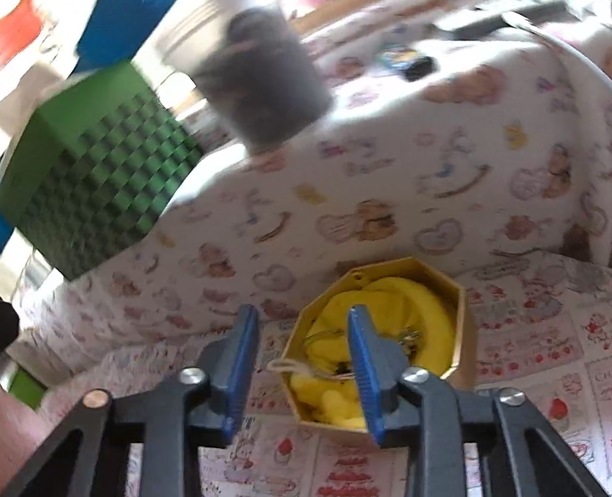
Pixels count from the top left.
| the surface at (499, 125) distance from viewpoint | 14.9 cm |
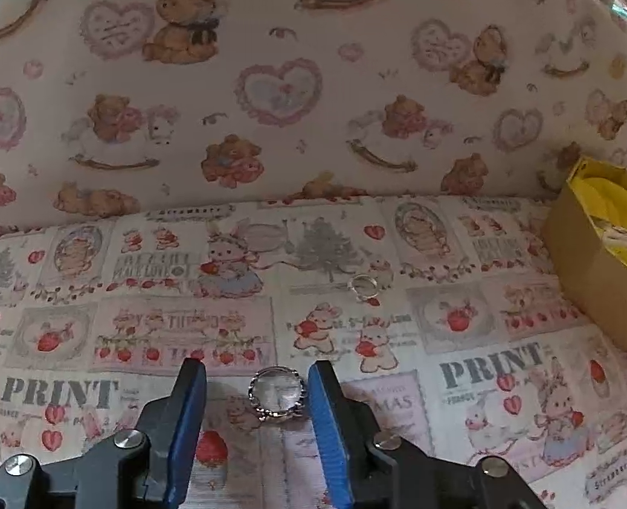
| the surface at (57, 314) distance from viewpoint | 13.2 cm |
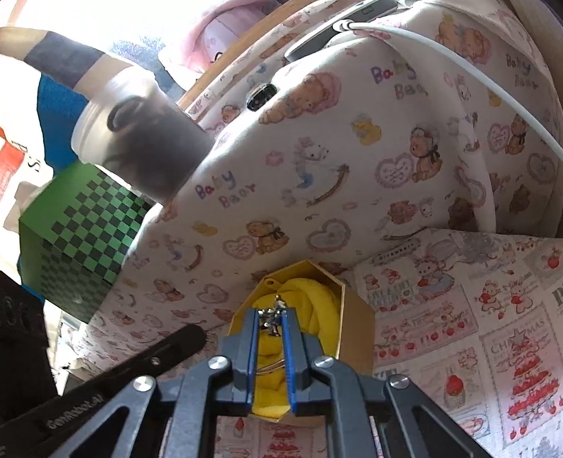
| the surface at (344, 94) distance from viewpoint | 11.8 cm |
